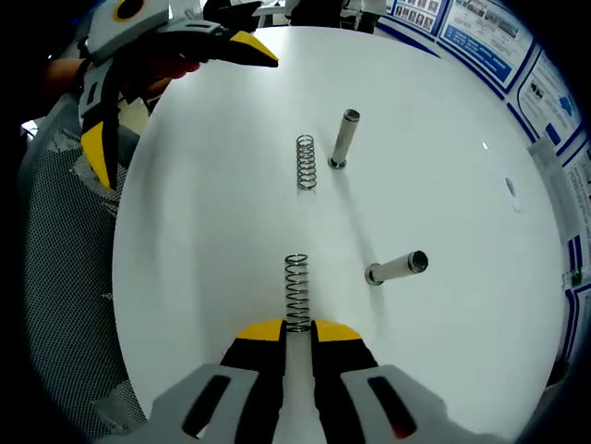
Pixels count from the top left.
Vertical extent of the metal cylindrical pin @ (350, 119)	0.057 metres
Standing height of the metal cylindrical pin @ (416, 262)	0.058 metres
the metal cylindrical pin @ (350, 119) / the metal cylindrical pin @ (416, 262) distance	0.097 metres
